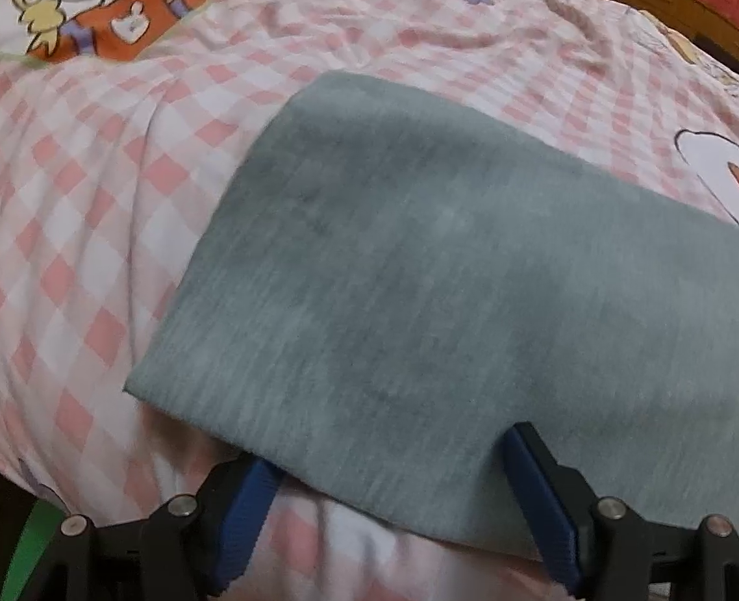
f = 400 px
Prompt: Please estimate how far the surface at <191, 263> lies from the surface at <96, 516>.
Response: The distance is about 10.4 centimeters.

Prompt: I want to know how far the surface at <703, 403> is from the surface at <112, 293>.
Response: Estimated: 21.5 centimeters.

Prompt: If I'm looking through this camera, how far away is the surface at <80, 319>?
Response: It's about 12.1 centimeters away.

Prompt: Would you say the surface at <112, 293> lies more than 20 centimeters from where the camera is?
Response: No.

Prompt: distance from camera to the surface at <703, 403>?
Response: 9.7 centimeters or so.

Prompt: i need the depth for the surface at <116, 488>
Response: The camera is 10.7 centimeters from the surface at <116, 488>.

